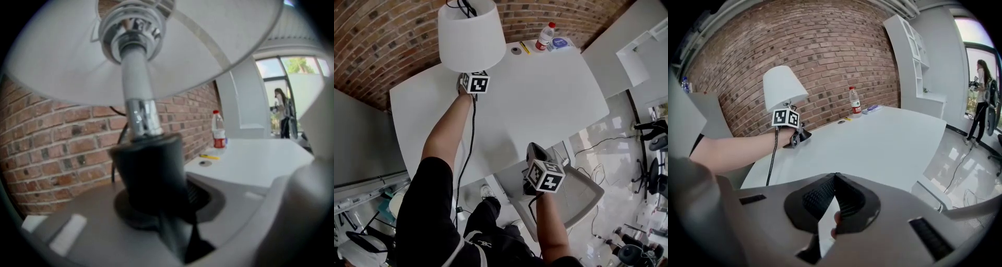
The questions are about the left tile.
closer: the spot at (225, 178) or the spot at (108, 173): The spot at (225, 178)
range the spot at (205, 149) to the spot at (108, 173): 79.0 centimeters
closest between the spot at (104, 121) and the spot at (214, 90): The spot at (104, 121)
